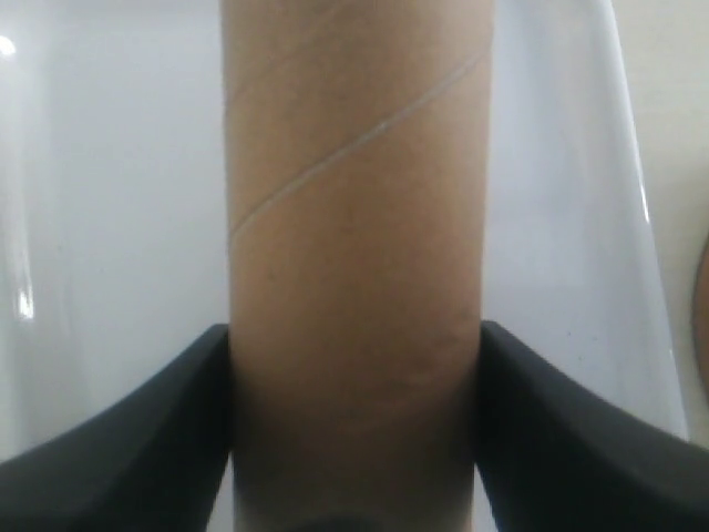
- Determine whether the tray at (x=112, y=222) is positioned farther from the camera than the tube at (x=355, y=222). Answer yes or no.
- Yes.
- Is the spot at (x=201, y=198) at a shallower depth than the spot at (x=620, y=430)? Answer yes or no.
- No.
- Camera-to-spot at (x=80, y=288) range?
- 6.1 inches.
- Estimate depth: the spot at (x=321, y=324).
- 3.5 inches.
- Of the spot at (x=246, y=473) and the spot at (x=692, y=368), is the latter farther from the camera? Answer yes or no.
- Yes.
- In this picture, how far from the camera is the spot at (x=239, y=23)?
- 3.5 inches.
